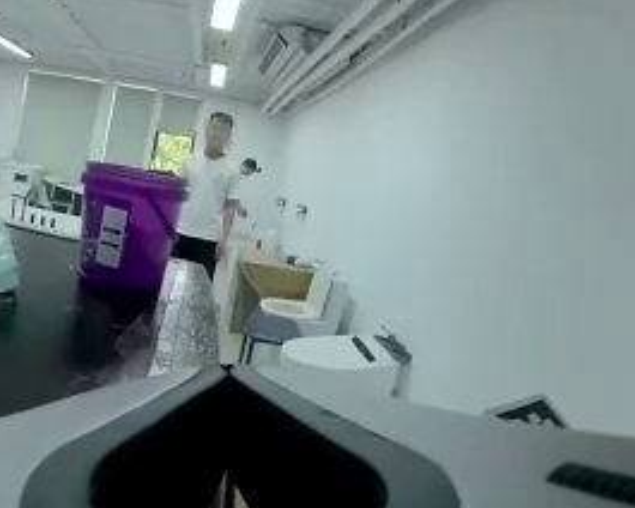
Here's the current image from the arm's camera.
**Question:** Depth to the spot at (305,343), please.
**Answer:** It's roughly 214 cm from the lens.

**Question:** Which is nearest the camera out of the spot at (358,351) and the spot at (358,329)?
**Answer:** It's the spot at (358,351).

**Question:** Need to know if the spot at (540,168) is further from the camera than the spot at (415,166). Answer yes or no.
**Answer:** No.

**Question:** What's the camera's distance to the spot at (137,75)?
**Answer:** Close to 367 cm.

**Question:** distance camera the spot at (324,25)
**Answer:** It's about 299 cm away.

